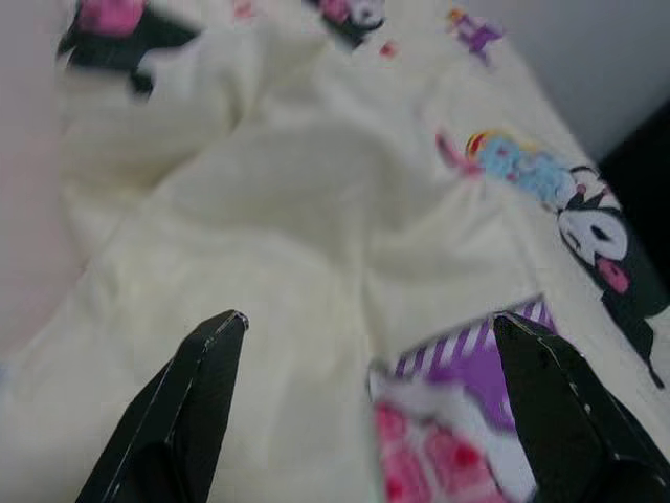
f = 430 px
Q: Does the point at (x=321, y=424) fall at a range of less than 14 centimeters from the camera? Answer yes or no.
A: no
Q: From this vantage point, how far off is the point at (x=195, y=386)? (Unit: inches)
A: 3.1 inches
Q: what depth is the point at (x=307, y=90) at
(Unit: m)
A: 0.224 meters
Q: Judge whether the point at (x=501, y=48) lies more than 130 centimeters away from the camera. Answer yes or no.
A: no
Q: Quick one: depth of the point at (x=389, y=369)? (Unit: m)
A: 0.215 meters
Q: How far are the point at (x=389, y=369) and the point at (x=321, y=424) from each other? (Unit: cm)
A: 4.8 centimeters
